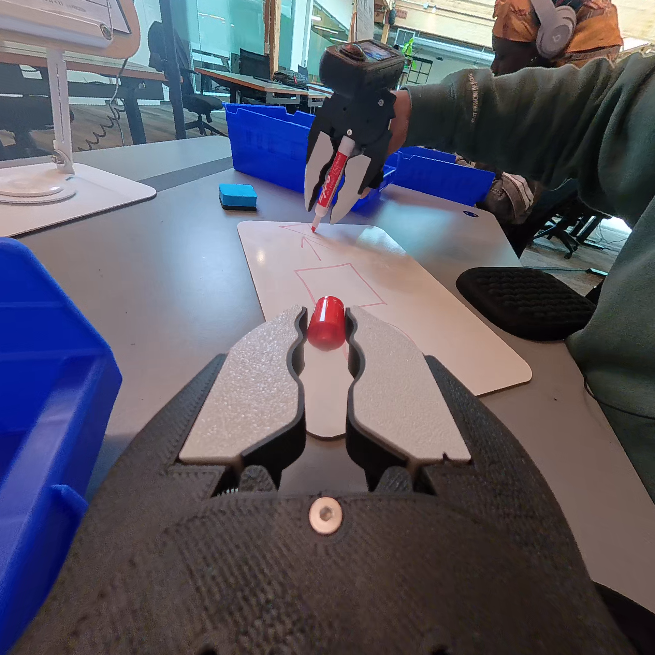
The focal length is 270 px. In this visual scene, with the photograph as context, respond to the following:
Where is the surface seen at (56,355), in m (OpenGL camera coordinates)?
(-0.123, -0.013, -0.125)

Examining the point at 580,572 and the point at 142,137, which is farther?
the point at 142,137

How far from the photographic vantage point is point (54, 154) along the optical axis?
0.36 meters

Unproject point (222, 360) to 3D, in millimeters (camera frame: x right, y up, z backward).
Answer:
(-35, -11, -92)

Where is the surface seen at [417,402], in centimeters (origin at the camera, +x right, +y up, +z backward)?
(2.5, -2.1, -7.8)

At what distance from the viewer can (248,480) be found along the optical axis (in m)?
0.06

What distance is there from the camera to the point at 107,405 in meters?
0.13

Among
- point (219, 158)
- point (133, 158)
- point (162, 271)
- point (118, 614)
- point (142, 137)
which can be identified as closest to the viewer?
point (118, 614)

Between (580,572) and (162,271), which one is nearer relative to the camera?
(580,572)

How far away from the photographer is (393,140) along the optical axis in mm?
353

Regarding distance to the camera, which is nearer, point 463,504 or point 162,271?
point 463,504

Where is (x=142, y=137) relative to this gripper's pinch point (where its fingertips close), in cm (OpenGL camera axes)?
(-134.0, 136.3, -184.5)

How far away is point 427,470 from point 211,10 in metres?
6.80

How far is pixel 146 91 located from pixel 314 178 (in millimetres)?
2081

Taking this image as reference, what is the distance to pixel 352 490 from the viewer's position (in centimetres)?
15.4

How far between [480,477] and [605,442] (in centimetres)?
24.4

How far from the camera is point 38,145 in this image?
186.2 cm

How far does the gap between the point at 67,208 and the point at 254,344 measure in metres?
0.37

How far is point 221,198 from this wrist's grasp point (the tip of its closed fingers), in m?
0.35

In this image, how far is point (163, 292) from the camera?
245 mm

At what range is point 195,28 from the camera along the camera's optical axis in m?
4.34

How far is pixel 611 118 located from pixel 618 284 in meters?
0.21

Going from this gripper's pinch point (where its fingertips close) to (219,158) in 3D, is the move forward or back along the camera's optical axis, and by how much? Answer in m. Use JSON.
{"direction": "forward", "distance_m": 0.444}

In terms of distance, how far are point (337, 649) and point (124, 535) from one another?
4.1 centimetres

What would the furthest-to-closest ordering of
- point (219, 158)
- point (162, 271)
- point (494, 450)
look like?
point (219, 158) > point (162, 271) > point (494, 450)

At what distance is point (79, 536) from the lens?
0.05 m

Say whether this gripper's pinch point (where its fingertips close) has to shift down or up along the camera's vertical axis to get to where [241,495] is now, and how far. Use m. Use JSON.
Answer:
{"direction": "down", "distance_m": 0.041}
